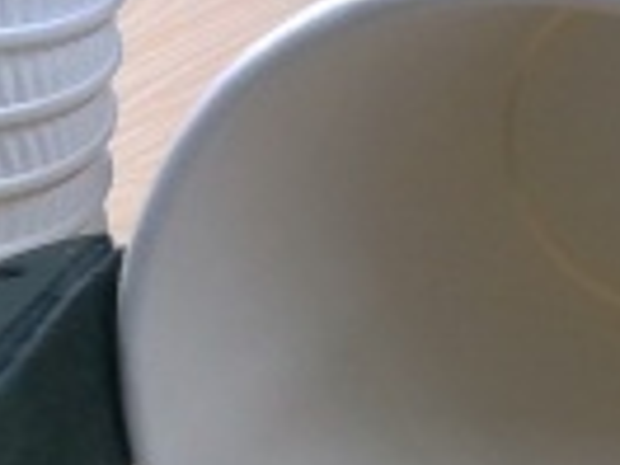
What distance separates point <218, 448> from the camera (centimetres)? 9.1 centimetres from the camera.
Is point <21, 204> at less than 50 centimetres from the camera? Yes.
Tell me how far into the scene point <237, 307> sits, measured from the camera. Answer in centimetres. Looks like 9.1 centimetres.
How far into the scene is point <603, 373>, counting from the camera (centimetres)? I'd say 10.4 centimetres.
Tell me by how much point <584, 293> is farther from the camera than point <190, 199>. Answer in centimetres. Around 2.4 centimetres deeper.
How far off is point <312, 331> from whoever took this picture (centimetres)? Depth: 9.6 centimetres.
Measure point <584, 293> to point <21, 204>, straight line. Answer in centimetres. roughly 12.5 centimetres
